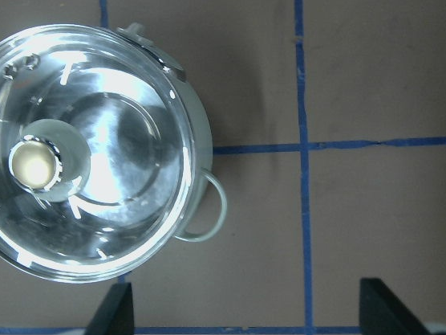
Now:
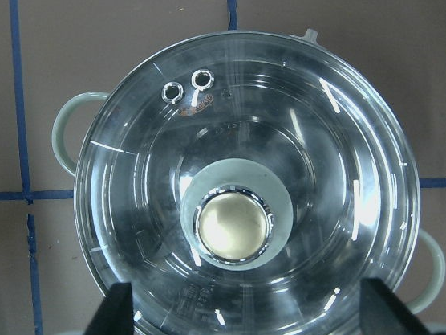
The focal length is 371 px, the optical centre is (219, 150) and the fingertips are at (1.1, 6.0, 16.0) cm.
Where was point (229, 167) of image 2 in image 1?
[43, 125]
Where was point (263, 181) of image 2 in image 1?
[67, 136]
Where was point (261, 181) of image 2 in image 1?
[65, 135]
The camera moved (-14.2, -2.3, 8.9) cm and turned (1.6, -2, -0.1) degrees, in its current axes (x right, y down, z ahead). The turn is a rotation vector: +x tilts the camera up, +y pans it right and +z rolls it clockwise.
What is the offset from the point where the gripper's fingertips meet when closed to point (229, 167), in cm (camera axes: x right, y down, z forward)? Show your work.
Same point in image 1: (43, 125)
Lens distortion: small
With the camera's turn undone = (43, 125) rotated by (-1.6, 2, 0.1) degrees = (59, 135)
Parallax in x = 59 - 229 = -170 px
Pixels from centre = 59 - 219 = -160 px
Depth = (focal length * move right - pixels from centre * move ahead) / parallax = (371 * (-14.2) - (-160) * 8.9) / (-170) = (-5268.2 - (-1424)) / (-170) = -3844.2 / (-170) = 22.6 cm
Right of the camera = (x - centre x) * depth / focal length = (229 - 219) * 22.6 / 371 = 0.6 cm
Down from the camera = (y - centre y) * depth / focal length = (167 - 150) * 22.6 / 371 = 1.0 cm
Offset = (right, down, depth) - fingertips = (0.6, 1.0, 22.6) - (1.1, 6.0, 16.0) = (-0.5, -5.0, 6.6) cm
If I closed now, would that point be between the fingertips? no
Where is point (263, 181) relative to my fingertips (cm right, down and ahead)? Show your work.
Same point in image 1: (67, 136)
Lens distortion: small
With the camera's turn undone = (67, 136) rotated by (-1.6, 2, 0.1) degrees = (82, 146)
Parallax in x = 82 - 263 = -181 px
Pixels from centre = 82 - 219 = -137 px
Depth = (focal length * move right - pixels from centre * move ahead) / parallax = (371 * (-14.2) - (-137) * 8.9) / (-181) = (-5268.2 - (-1219.3)) / (-181) = -4048.9 / (-181) = 22.4 cm
Right of the camera = (x - centre x) * depth / focal length = (263 - 219) * 22.4 / 371 = 2.7 cm
Down from the camera = (y - centre y) * depth / focal length = (181 - 150) * 22.4 / 371 = 1.9 cm
Offset = (right, down, depth) - fingertips = (2.7, 1.9, 22.4) - (1.1, 6.0, 16.0) = (1.6, -4.1, 6.4) cm
If I closed now, would that point be between the fingertips? no
